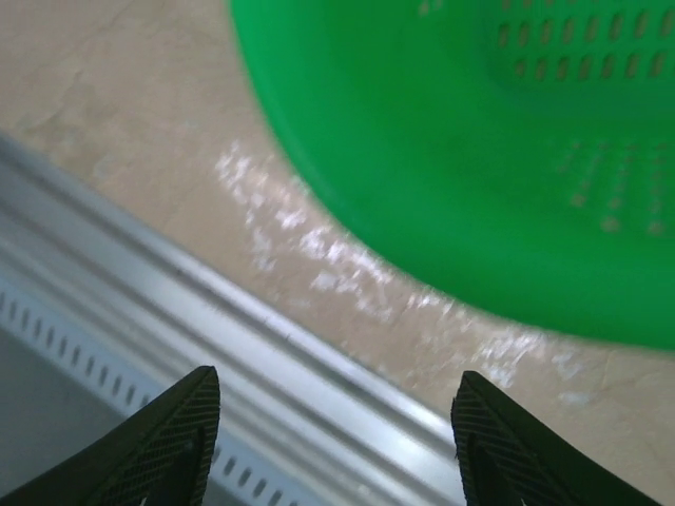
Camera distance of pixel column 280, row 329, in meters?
Approximately 0.209m.
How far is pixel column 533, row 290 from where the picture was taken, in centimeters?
It's 7.3cm away.
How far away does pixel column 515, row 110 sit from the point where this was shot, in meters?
0.142m.
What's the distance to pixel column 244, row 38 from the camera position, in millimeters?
71mm from the camera.
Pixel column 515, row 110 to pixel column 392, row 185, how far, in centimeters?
8.8cm
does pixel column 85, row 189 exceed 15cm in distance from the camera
Yes.
